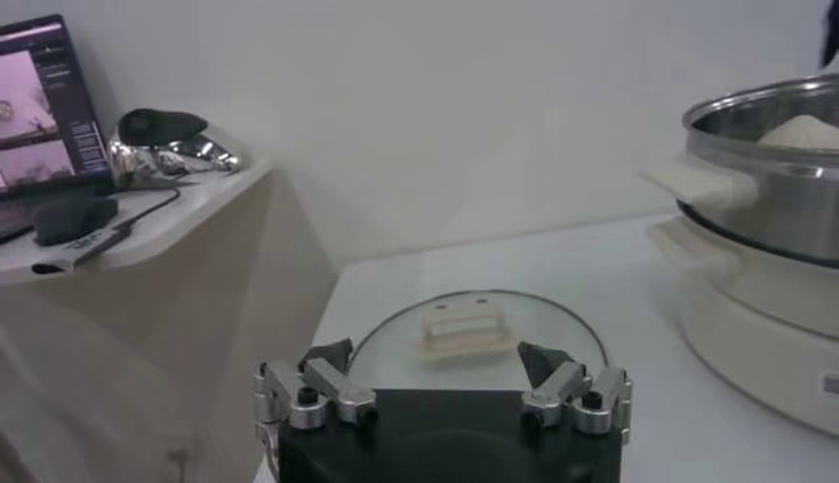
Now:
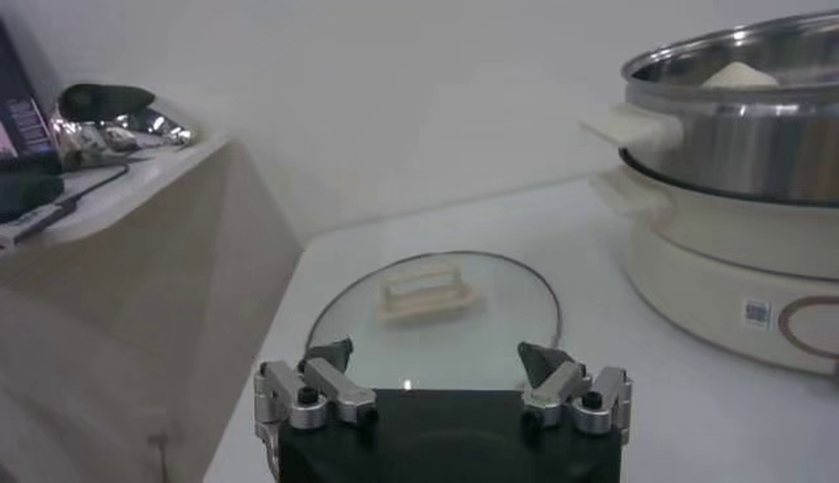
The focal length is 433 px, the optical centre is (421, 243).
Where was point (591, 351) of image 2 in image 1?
[644, 410]
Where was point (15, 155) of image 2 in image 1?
[72, 174]
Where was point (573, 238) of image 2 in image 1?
[618, 283]
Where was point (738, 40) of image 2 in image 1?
[807, 90]
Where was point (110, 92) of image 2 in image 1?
[166, 118]
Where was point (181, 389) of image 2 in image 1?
[206, 408]
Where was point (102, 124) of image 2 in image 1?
[156, 148]
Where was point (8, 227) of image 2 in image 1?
[69, 250]
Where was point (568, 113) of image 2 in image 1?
[613, 154]
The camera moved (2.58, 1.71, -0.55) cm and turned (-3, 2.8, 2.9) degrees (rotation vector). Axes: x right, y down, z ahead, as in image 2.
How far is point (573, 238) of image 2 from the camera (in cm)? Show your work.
Same point in image 1: (618, 283)
Lens distortion: small
Without the rotation = (618, 283) rotated by (3, -2.8, -2.9) degrees = (594, 250)
Parallax in x = 594 - 573 = 21 px
Pixels from centre = 594 - 421 = 173 px
Depth = (focal length * move right - pixels from centre * move ahead) / parallax = (433 * 2.58 - 173 * (-0.55)) / 21 = (1117.14 - (-95.15)) / 21 = 1212.29 / 21 = 57.7 cm
